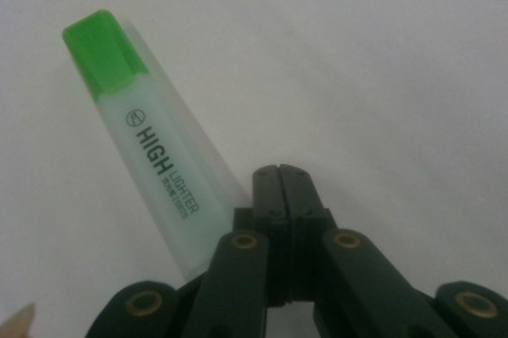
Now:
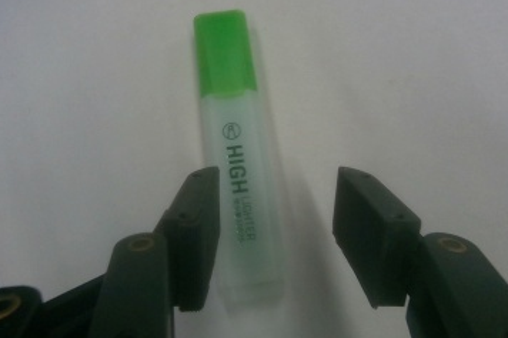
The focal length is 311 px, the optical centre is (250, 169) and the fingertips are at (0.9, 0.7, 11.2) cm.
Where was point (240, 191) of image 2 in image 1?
[166, 170]
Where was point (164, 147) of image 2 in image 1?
[78, 159]
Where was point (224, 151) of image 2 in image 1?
[135, 139]
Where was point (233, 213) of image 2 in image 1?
[166, 192]
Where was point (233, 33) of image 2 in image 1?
[102, 31]
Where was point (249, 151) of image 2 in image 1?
[161, 129]
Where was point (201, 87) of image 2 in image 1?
[92, 92]
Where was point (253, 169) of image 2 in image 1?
[169, 147]
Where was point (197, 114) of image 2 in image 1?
[101, 119]
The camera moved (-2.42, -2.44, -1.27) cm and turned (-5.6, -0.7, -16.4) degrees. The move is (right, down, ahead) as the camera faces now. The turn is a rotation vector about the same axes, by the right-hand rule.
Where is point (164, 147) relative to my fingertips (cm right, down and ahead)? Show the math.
Match in image 1: (78, 159)
Lens distortion: small
Without the rotation = (78, 159) rotated by (5.6, 0.7, 16.4) degrees = (94, 81)
Disparity in x = 94 - 164 = -70 px
Pixels from centre = 94 - 250 = -156 px
Depth = (focal length * move right - pixels from centre * move ahead) / disparity = (311 * (-2.42) - (-156) * (-1.27)) / (-70) = (-752.62 - 198.12) / (-70) = -950.74 / (-70) = 13.6 cm
Right of the camera = (x - centre x) * depth / focal length = (164 - 250) * 13.6 / 311 = -3.8 cm
Down from the camera = (y - centre y) * depth / focal length = (147 - 169) * 13.6 / 311 = -1.0 cm
Offset = (right, down, depth) - fingertips = (-3.8, -1.0, 13.6) - (0.9, 0.7, 11.2) = (-4.7, -1.7, 2.4) cm
Between the fingers? no
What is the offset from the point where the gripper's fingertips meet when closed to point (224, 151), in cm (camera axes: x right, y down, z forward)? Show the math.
Match in image 1: (135, 139)
Lens distortion: small
Without the rotation = (135, 139) rotated by (5.6, 0.7, 16.4) degrees = (155, 77)
Disparity in y = 77 - 151 = -74 px
Pixels from centre = 77 - 169 = -92 px
Depth = (focal length * move down - pixels from centre * move ahead) / disparity = (311 * (-2.44) - (-92) * (-1.27)) / (-74) = (-758.84 - 116.84) / (-74) = -875.68 / (-74) = 11.8 cm
Right of the camera = (x - centre x) * depth / focal length = (224 - 250) * 11.8 / 311 = -1.0 cm
Down from the camera = (y - centre y) * depth / focal length = (151 - 169) * 11.8 / 311 = -0.7 cm
Offset = (right, down, depth) - fingertips = (-1.0, -0.7, 11.8) - (0.9, 0.7, 11.2) = (-1.9, -1.4, 0.6) cm
Between the fingers? maybe
